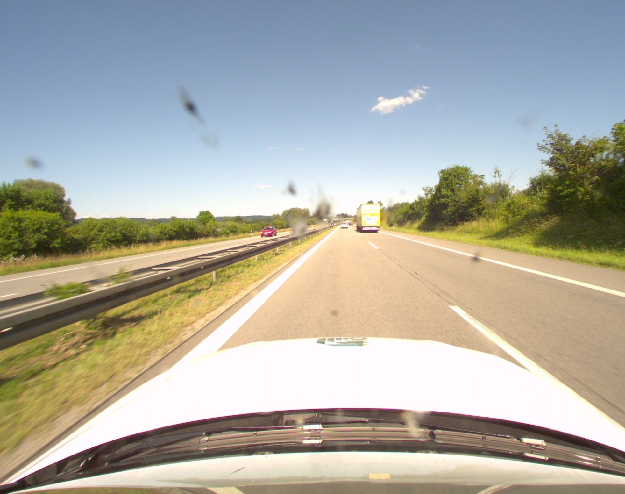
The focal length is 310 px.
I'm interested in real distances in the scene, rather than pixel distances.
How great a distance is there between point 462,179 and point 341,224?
137ft

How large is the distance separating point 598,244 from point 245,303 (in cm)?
1566

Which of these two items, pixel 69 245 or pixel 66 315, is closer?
pixel 66 315

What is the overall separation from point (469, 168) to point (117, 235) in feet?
131

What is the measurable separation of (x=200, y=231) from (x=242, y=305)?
5274 cm

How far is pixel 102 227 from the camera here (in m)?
34.7

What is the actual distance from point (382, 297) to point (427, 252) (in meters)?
9.27

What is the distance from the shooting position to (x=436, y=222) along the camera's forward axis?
4024 centimetres

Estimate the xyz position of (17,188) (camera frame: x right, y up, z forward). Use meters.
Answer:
(-66.49, 13.43, 75.22)

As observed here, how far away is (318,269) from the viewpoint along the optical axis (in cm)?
1007

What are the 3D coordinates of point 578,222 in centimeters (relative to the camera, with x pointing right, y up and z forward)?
(1405, 123, 1506)

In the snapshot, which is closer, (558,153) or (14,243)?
(558,153)

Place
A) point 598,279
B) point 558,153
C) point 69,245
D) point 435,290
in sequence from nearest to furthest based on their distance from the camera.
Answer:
point 435,290, point 598,279, point 558,153, point 69,245

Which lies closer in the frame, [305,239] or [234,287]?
[234,287]

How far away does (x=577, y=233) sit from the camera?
14557 mm

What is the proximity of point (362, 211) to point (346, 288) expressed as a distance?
34.3 meters

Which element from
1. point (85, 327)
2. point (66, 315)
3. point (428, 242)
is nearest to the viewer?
point (66, 315)

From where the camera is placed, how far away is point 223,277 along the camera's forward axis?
28.0 feet

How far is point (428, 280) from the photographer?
7.66 m

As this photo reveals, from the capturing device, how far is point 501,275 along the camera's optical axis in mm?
8086

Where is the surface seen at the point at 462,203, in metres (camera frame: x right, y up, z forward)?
(15.31, 4.33, 29.82)

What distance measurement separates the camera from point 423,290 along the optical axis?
6.57 m

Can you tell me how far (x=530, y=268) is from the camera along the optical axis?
8.87 m
